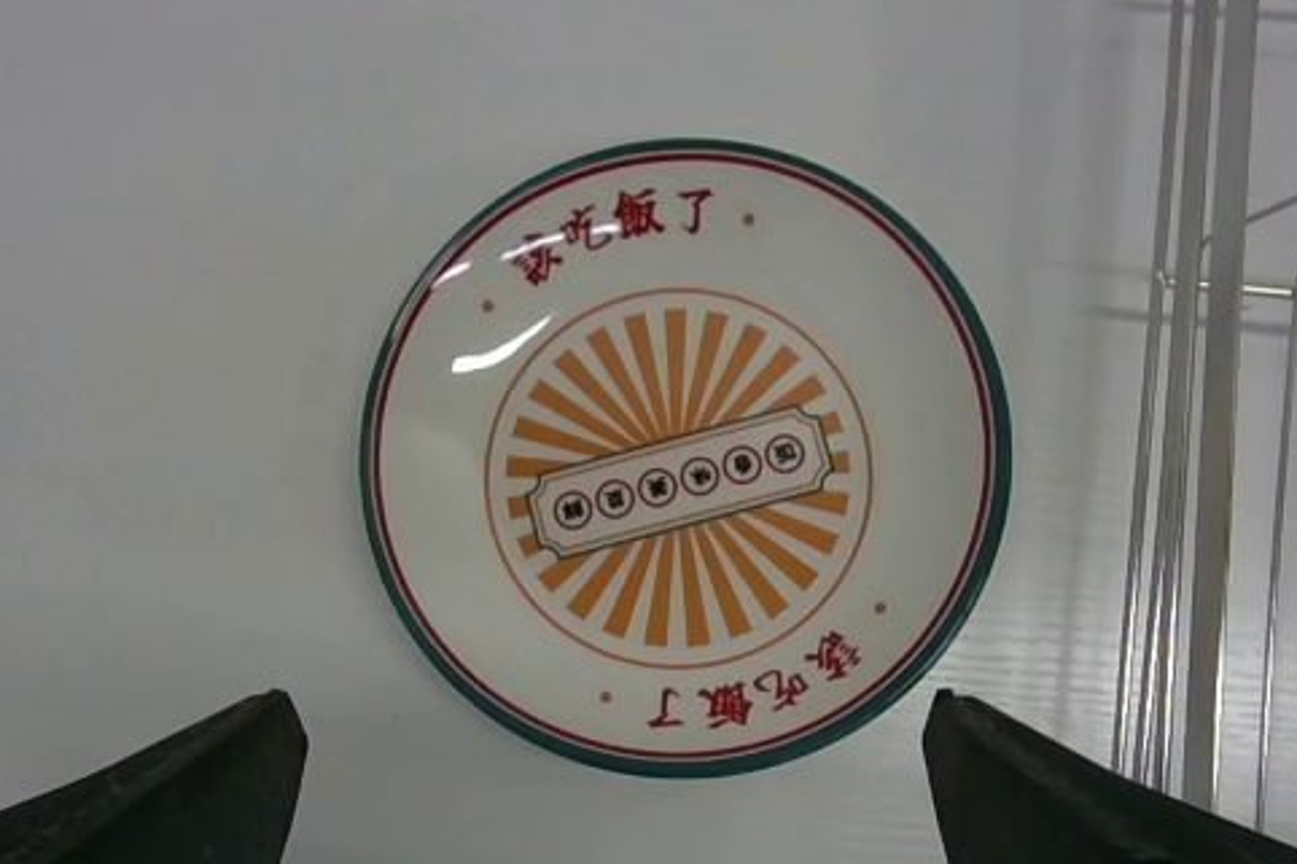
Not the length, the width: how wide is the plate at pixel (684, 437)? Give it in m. Around 0.203m, I'd say.
